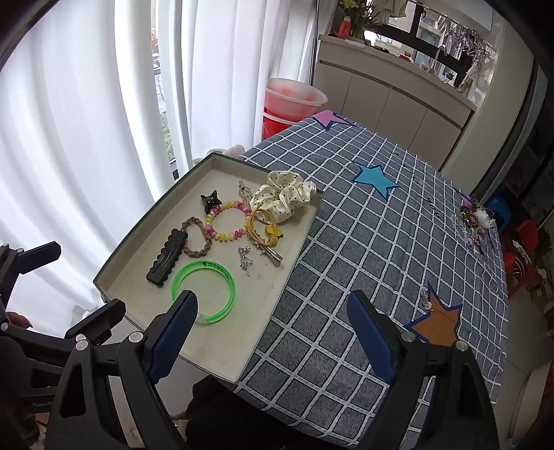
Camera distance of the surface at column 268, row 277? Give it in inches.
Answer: about 10.5in
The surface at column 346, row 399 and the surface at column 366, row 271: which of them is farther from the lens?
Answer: the surface at column 366, row 271
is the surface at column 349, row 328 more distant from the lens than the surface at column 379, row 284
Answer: nope
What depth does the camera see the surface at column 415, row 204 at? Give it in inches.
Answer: about 15.6in
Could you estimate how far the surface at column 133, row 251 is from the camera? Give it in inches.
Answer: about 10.1in
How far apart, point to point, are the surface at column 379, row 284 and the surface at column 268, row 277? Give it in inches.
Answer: about 6.4in
